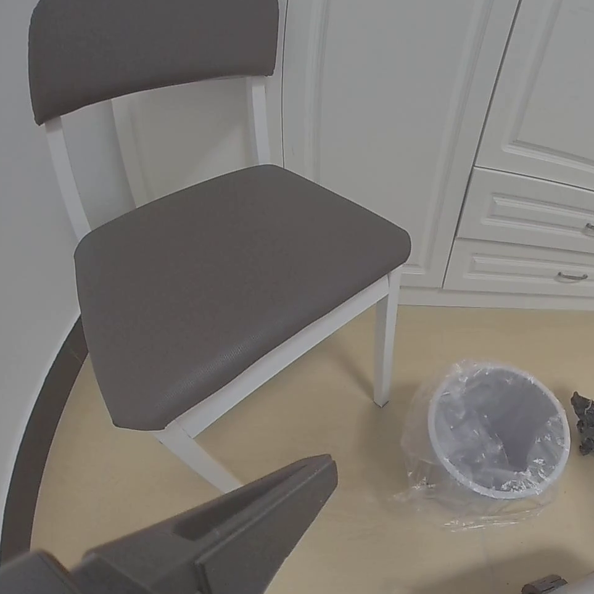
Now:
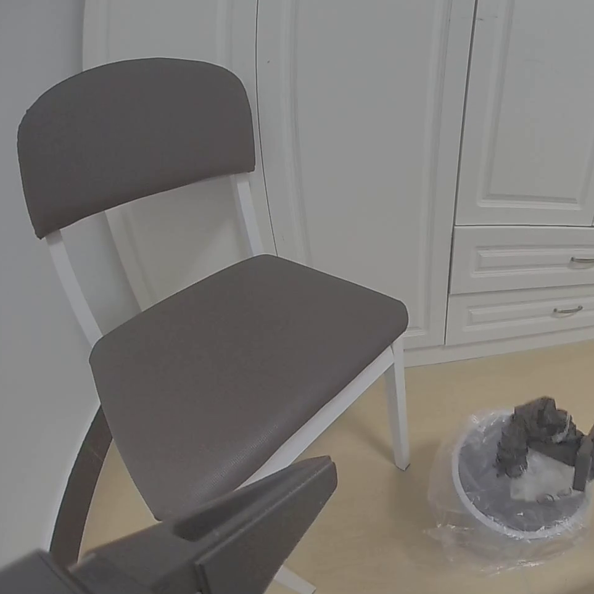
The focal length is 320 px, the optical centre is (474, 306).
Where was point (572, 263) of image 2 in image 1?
[586, 229]
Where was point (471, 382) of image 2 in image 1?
[462, 331]
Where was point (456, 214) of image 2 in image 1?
[477, 154]
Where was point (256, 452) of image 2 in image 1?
[228, 364]
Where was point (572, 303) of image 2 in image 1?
[577, 270]
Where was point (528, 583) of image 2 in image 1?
[485, 539]
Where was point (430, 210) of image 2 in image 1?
[452, 145]
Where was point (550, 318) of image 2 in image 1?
[553, 281]
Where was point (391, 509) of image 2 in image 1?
[362, 444]
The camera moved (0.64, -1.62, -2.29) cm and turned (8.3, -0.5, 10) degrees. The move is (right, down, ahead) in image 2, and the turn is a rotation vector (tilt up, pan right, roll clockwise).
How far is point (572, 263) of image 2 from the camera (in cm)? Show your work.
Match in image 1: (586, 229)
Lens distortion: small
Corrected for the turn = (586, 229) rotated by (-8.3, 0.5, -10) degrees = (575, 258)
Parallax in y = 258 - 263 = -5 px, too small to triangulate
Depth ≈ 89.3 cm
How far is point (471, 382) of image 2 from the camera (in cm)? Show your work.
Match in image 1: (462, 331)
Lens distortion: small
Corrected for the turn = (462, 331) rotated by (-8.3, 0.5, -10) degrees = (473, 380)
Parallax in x = 473 - 471 = 2 px, too small to triangulate
Depth ≈ 93.3 cm
